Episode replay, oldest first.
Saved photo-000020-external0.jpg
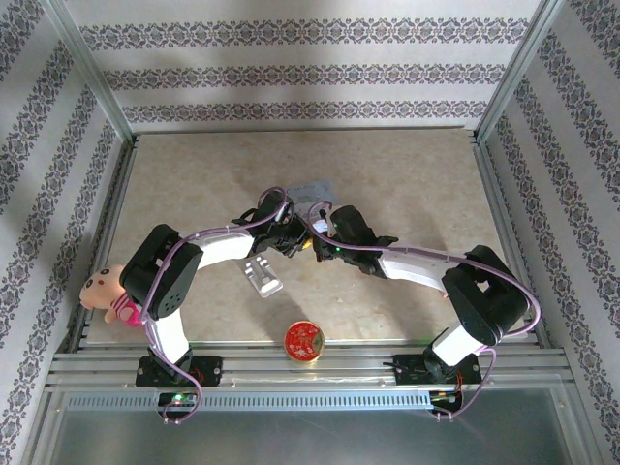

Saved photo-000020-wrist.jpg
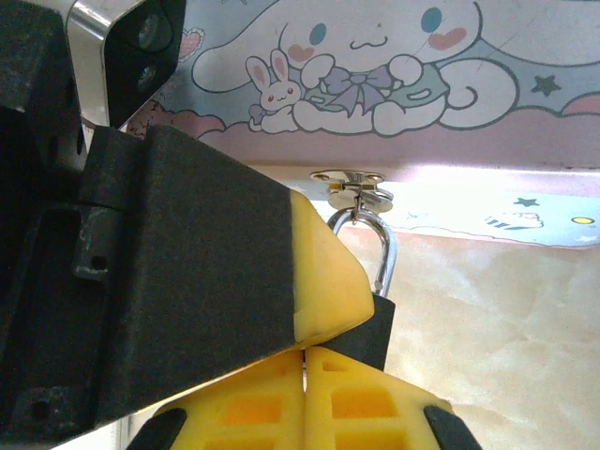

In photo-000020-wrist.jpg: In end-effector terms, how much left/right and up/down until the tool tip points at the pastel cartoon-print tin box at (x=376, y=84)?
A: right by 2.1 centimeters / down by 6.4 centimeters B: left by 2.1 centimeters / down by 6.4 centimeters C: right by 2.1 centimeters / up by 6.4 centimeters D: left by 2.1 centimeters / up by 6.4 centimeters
C: right by 2.1 centimeters / up by 6.4 centimeters
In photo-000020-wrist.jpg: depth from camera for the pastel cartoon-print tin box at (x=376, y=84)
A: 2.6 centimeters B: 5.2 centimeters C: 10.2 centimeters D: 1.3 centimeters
C: 10.2 centimeters
